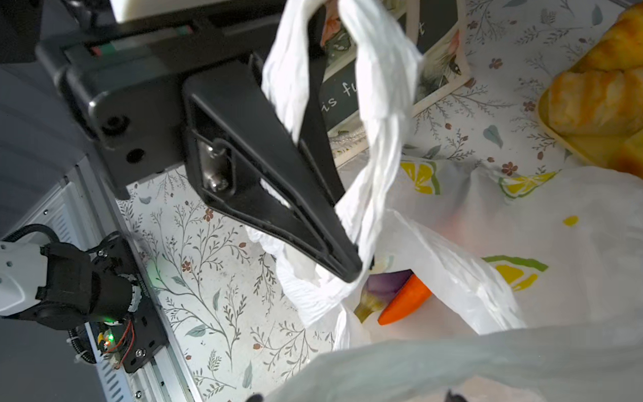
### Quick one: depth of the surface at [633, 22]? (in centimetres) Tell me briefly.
In this image, the depth of the surface at [633, 22] is roughly 33.9 cm.

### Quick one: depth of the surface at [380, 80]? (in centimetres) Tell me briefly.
In this image, the depth of the surface at [380, 80] is roughly 7.5 cm.

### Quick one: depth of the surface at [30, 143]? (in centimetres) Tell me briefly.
In this image, the depth of the surface at [30, 143] is roughly 64.7 cm.

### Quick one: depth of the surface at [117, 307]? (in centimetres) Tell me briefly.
In this image, the depth of the surface at [117, 307] is roughly 50.4 cm.

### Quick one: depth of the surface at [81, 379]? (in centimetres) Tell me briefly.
In this image, the depth of the surface at [81, 379] is roughly 53.1 cm.

